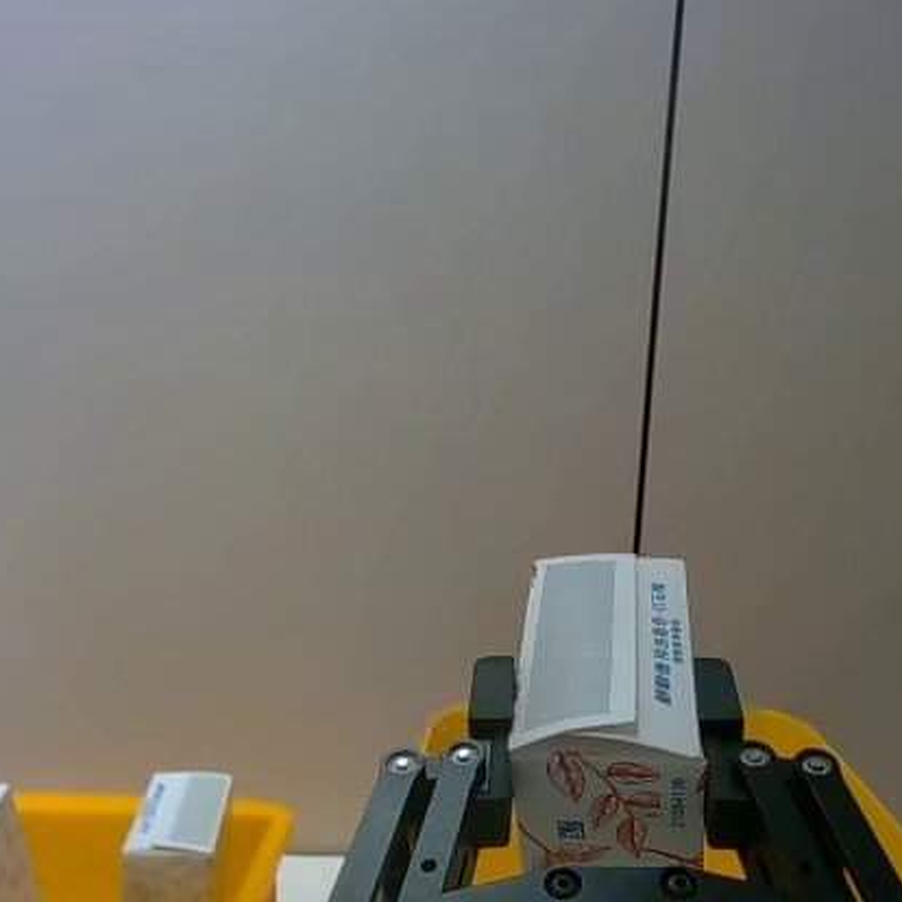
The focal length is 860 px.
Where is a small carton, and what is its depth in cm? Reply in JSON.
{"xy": [602, 741], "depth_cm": 15.0}
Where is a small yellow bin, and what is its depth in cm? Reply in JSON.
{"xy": [75, 829], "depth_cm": 41.4}
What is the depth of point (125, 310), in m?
0.434
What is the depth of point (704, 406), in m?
0.463
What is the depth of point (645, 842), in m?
0.156
